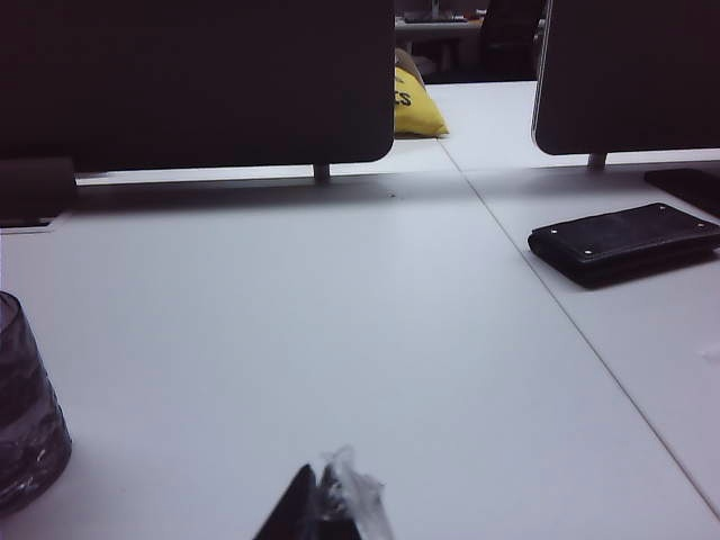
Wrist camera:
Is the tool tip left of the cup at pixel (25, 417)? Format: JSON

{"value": false}

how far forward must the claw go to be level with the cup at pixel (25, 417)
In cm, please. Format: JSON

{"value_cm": 11.4}

